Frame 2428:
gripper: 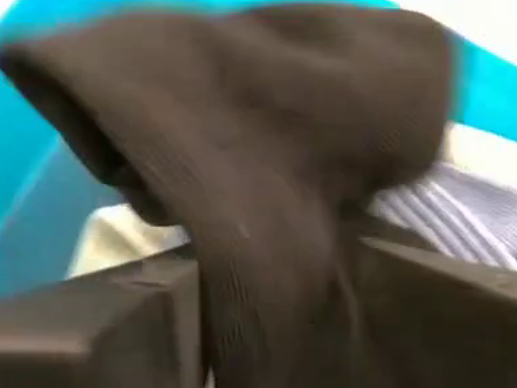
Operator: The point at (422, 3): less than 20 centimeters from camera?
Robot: Nope.
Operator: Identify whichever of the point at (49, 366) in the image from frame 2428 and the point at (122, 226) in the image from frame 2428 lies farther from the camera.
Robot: The point at (122, 226) in the image from frame 2428 is farther.
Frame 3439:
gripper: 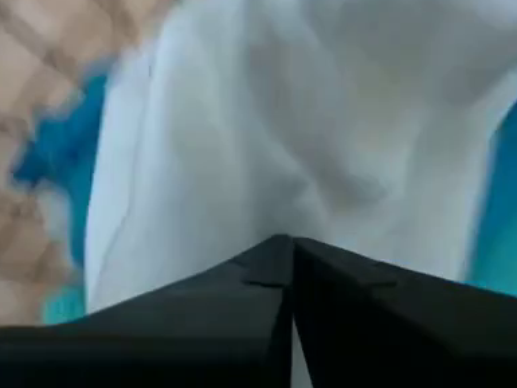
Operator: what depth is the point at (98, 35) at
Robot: 26.7 centimeters, roughly.
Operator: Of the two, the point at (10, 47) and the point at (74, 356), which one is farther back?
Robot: The farther one is the point at (10, 47).
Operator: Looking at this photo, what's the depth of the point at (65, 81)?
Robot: It's about 26.3 centimeters away.
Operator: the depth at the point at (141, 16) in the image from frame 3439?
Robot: Estimated at 26.6 centimeters.
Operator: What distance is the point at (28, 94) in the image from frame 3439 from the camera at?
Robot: 26.3 centimeters.
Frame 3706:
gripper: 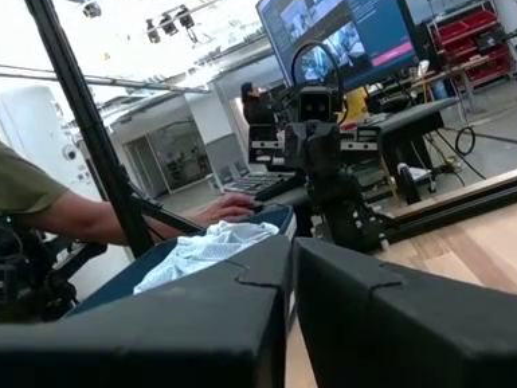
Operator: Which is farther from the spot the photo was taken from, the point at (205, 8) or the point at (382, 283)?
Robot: The point at (205, 8) is the more distant one.
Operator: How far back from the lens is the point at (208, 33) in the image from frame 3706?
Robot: I'd say 525.4 centimeters.
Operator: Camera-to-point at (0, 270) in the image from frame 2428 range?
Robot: The depth is 16.4 centimeters.
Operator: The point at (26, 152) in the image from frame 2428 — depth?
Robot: Somewhere near 16.7 centimeters.
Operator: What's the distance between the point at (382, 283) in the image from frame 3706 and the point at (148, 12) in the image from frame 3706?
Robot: The distance is about 567.2 centimeters.
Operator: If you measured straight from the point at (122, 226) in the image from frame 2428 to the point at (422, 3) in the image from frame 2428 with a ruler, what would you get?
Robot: About 19.7 centimeters apart.
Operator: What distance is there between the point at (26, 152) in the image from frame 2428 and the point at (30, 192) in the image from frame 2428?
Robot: I'd say 1.7 centimeters.
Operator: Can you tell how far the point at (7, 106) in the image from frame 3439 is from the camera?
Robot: Looks like 26.3 centimeters.
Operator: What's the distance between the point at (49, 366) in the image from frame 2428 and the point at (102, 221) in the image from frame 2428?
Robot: 13.6 centimeters or so.
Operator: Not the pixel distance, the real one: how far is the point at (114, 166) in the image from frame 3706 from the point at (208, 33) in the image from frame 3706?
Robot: ~487.6 centimeters
